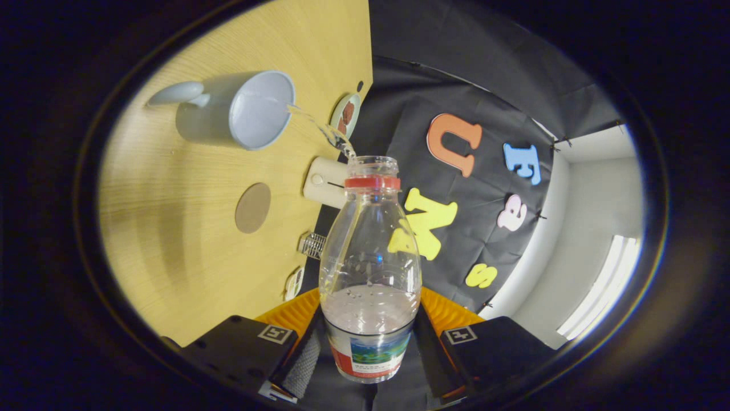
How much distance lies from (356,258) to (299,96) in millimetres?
348

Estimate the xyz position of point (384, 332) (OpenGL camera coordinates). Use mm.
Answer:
(7, -73, -79)

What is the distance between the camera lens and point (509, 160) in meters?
0.818

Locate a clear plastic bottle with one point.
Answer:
(369,252)

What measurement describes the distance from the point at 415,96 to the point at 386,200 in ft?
2.948

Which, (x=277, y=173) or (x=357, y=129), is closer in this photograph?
(x=277, y=173)

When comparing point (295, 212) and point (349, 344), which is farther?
point (295, 212)

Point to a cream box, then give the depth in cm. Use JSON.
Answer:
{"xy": [323, 181], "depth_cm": 45.5}

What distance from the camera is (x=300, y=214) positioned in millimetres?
551

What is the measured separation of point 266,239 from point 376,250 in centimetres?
37.8

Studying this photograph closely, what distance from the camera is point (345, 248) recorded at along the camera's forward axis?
0.088 m

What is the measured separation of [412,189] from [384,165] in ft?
2.513

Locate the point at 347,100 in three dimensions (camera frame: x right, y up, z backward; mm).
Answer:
(-69, 368, -441)

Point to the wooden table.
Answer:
[171, 228]

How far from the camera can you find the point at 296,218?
0.522 meters

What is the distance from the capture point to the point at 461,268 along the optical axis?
38.24 inches

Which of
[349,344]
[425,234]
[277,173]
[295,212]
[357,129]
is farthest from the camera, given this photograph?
[425,234]

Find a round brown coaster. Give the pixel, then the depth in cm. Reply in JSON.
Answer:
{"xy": [252, 208], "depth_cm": 28.9}

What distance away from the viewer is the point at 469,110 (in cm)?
72.8

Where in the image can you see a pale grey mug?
(240, 109)

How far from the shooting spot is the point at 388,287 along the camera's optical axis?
83 millimetres

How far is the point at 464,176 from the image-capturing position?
83.0 centimetres

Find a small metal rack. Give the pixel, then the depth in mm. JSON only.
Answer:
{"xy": [312, 245], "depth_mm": 606}
